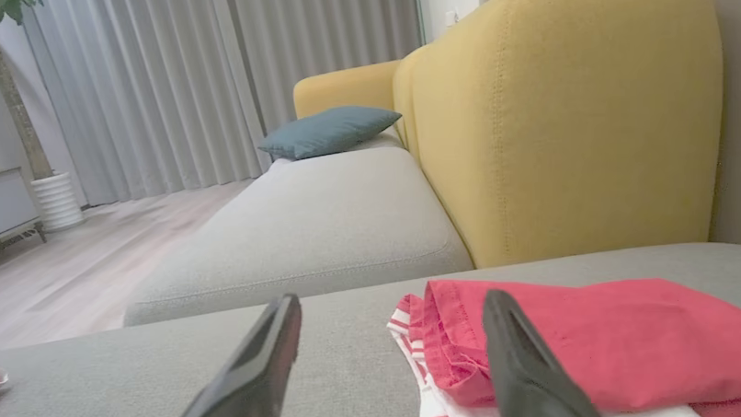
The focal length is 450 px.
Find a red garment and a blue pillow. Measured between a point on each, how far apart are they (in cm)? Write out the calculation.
Red garment: at (656, 347), depth ≈ 26.2 cm
Blue pillow: at (325, 133), depth ≈ 171.8 cm
Gap across the image ≈ 68.4 cm
Depth gap = 171.8 − 26.2 = 145.6 cm
Total distance = √(gap across the image² + depth gap²) = √(68.4² + 145.6²) = 160.9 cm
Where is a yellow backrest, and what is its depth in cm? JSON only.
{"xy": [563, 98], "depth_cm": 53.1}
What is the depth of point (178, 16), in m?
3.395
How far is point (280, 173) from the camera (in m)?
1.439
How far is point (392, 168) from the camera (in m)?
1.189
